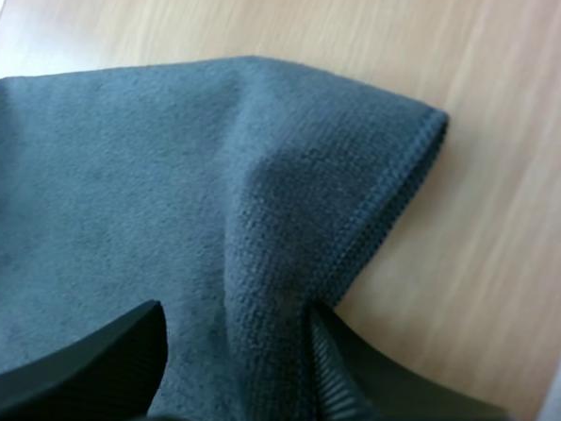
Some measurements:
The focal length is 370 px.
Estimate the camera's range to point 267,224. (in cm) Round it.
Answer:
12
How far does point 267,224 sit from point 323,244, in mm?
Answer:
20
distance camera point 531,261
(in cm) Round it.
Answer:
9
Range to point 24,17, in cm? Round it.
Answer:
27
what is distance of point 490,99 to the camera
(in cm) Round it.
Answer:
10
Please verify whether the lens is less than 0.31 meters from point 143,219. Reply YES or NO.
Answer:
YES
